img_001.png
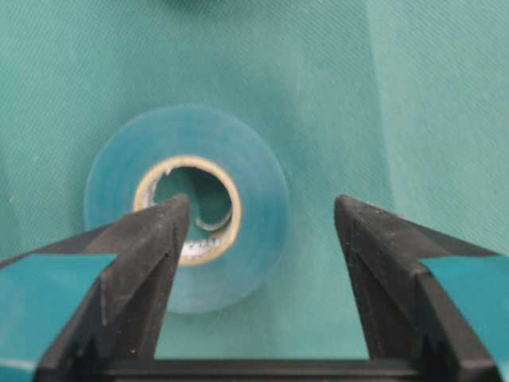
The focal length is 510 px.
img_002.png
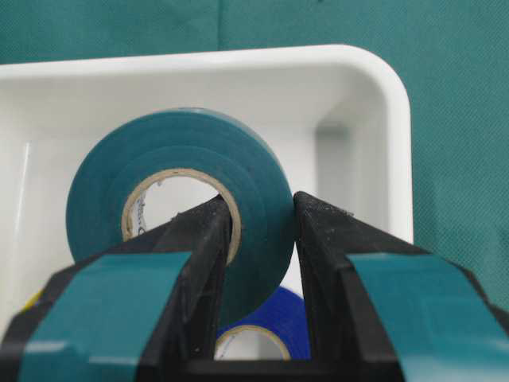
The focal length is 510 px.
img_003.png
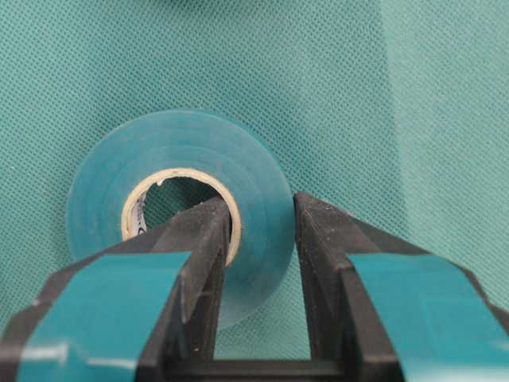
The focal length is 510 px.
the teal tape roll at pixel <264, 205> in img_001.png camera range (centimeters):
17.3
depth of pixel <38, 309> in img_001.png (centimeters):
8.6
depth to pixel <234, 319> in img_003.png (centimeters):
16.2
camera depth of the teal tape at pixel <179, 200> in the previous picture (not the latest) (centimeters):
25.6
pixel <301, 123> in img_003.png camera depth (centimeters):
16.9
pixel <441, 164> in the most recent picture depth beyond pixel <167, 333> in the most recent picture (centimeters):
9.3
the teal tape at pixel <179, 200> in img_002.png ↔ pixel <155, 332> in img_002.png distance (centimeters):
18.6
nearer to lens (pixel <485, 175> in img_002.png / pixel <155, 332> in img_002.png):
pixel <155, 332> in img_002.png
